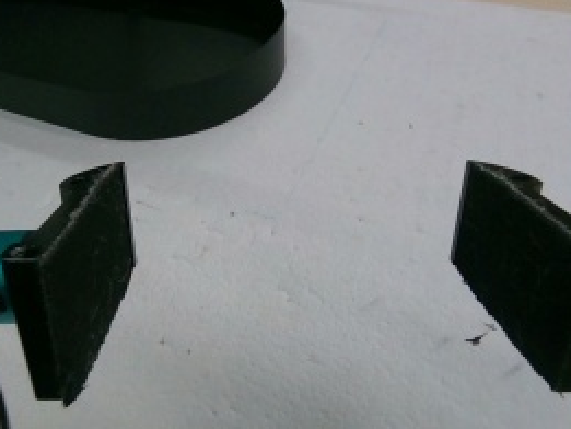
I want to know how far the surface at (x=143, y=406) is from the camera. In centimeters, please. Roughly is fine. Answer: I'd estimate 15 cm.
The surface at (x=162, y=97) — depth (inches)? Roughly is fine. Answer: About 9 in.
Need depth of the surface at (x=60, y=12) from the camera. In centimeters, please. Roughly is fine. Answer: It's about 37 cm away.
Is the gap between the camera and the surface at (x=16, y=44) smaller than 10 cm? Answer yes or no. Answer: No
